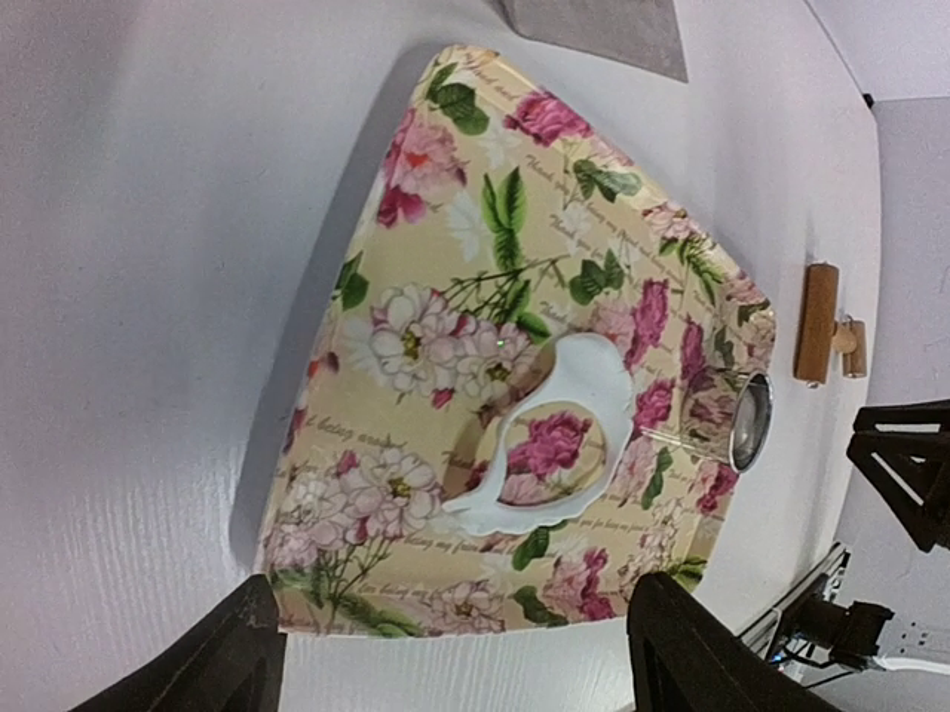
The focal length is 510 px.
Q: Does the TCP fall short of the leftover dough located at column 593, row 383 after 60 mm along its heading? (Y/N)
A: Y
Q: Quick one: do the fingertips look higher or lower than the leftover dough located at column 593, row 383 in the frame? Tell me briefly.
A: In the frame, the fingertips appear lower than the leftover dough located at column 593, row 383.
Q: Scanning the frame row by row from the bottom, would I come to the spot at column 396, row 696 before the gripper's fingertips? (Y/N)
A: Y.
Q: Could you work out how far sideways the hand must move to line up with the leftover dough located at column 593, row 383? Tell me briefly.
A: Just about 55 mm to the right.
